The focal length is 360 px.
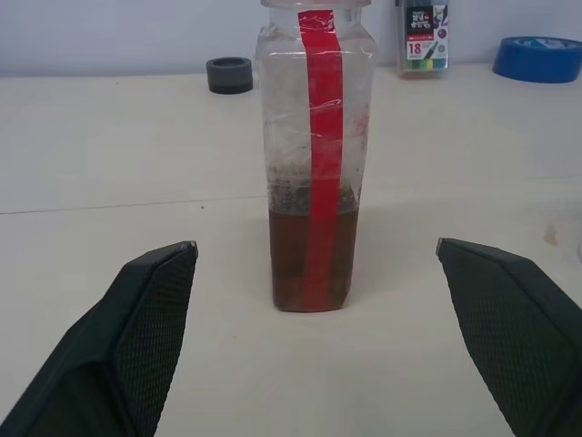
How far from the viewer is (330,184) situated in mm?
163

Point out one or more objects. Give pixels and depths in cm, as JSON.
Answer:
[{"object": "drink", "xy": [313, 259], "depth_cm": 18.1}]

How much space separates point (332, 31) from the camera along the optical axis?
0.136m

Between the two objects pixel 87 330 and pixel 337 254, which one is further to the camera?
pixel 337 254

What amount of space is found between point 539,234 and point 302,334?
0.186m

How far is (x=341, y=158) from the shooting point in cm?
15.8

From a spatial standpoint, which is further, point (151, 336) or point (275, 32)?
point (275, 32)

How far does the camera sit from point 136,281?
0.070 metres

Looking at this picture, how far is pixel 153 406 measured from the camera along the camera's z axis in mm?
70

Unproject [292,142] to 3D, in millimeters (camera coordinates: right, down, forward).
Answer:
(0, -33, 154)

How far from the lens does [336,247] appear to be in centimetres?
17.9

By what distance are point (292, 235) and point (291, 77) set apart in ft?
0.237

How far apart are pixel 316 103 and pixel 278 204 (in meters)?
0.050

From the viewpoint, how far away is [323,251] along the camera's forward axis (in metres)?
0.179

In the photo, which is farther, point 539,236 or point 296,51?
point 539,236

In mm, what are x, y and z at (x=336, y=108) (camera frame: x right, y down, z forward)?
(18, -45, 146)

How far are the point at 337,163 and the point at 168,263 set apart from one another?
98 millimetres

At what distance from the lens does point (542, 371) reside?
6.3cm
